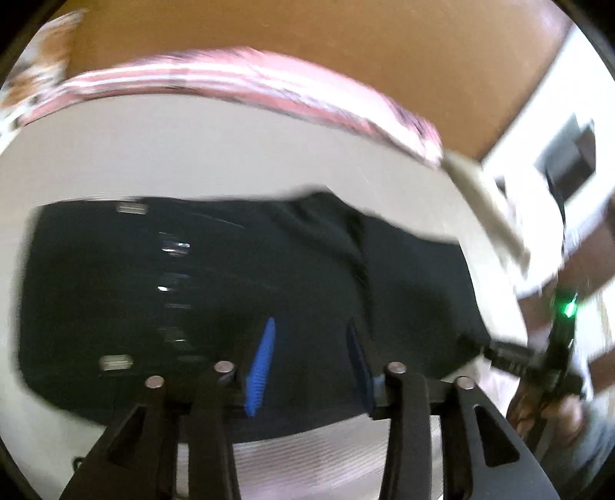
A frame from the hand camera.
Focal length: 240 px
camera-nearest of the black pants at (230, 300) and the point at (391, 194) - the black pants at (230, 300)
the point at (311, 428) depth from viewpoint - 6.0 in
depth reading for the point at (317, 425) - 6.1 in
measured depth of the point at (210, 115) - 12.2 in
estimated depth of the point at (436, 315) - 10.7 in
